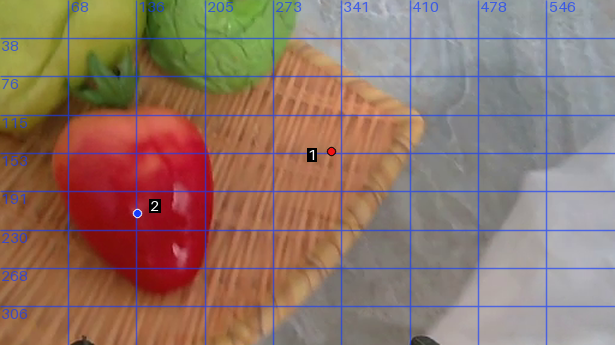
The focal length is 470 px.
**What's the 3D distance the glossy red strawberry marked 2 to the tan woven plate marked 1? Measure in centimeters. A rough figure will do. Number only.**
11

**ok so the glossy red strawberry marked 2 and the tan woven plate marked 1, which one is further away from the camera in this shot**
tan woven plate

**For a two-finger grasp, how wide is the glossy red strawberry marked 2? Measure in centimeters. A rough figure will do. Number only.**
6

